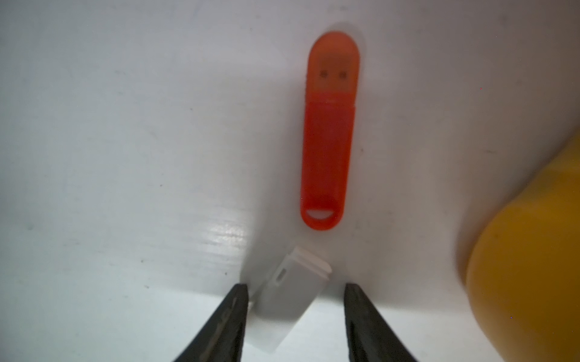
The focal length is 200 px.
the white usb flash drive at (289,298) how wide
Answer: 2.4 centimeters
Determine the distance from the white usb flash drive at (289,298) to the orange-red flash drive at (328,150).
Answer: 6.6 centimeters
how far away is the orange-red flash drive at (328,150) from the camera in this shot
Answer: 7.3 centimeters
